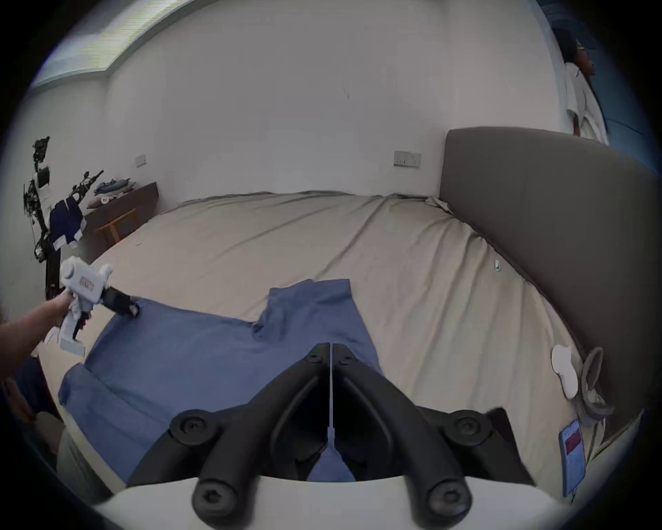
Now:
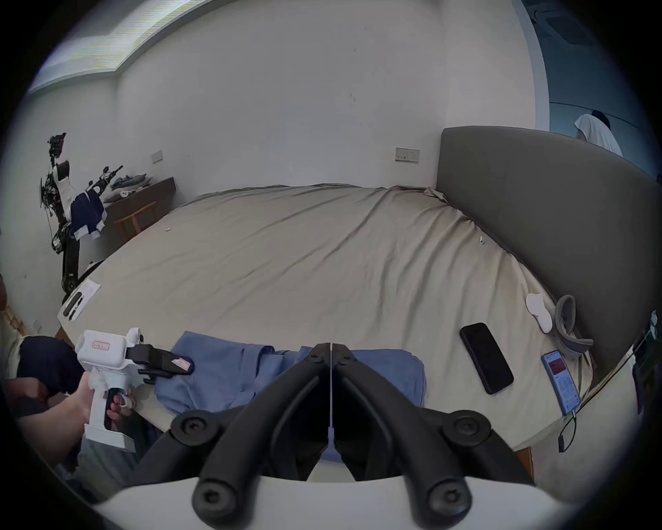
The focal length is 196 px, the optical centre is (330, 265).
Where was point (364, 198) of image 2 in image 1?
[357, 208]
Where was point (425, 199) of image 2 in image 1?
[427, 210]
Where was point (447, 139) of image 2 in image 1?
[452, 141]
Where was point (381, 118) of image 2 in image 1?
[379, 117]
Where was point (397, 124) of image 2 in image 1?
[396, 124]
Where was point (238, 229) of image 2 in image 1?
[202, 249]
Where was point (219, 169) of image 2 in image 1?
[201, 174]
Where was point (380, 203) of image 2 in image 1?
[376, 214]
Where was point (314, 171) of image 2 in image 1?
[302, 176]
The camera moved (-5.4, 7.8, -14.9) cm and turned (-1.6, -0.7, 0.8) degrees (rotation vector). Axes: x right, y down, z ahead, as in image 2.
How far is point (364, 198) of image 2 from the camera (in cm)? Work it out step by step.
Match in image 1: (357, 208)
Lens distortion: small
With the camera's turn undone = (357, 208) rotated by (1.6, 0.7, -0.8) degrees = (359, 202)
Disparity in x = 359 − 364 = -5 px, too small to triangulate
Estimated depth ≈ 105.1 cm
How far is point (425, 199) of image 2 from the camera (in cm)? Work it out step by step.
Match in image 1: (427, 210)
Lens distortion: too large to triangulate
Estimated depth ≈ 108.4 cm
